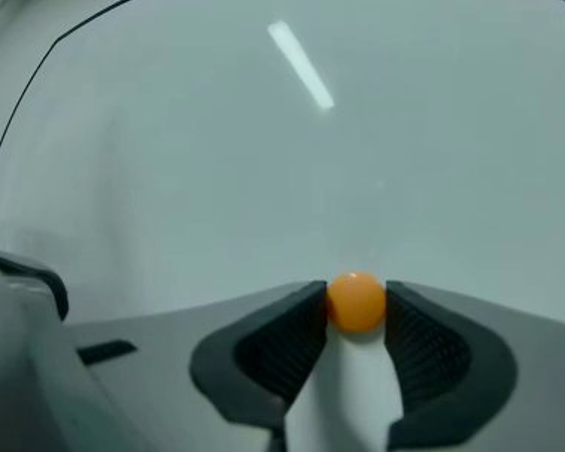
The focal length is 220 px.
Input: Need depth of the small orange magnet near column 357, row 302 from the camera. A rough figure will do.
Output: 11cm.
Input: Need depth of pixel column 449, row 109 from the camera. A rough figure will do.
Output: 11cm.
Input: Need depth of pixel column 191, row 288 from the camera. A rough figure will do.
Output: 15cm.
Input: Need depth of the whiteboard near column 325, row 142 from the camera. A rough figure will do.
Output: 14cm.
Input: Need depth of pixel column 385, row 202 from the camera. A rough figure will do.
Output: 12cm.
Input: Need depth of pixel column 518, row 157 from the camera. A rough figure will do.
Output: 9cm.
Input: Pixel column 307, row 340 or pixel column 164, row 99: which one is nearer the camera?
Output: Pixel column 307, row 340.
